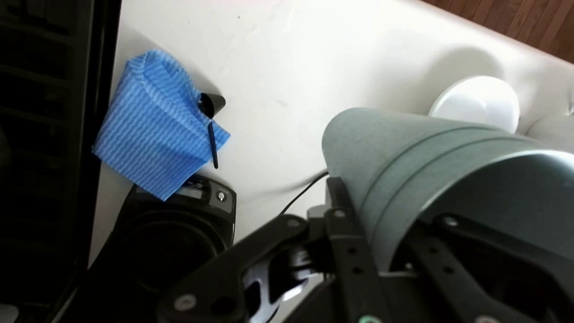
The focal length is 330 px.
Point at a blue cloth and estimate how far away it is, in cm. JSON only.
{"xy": [152, 141], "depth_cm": 45.6}
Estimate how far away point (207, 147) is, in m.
0.470
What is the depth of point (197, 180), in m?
0.477
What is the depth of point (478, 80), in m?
0.456
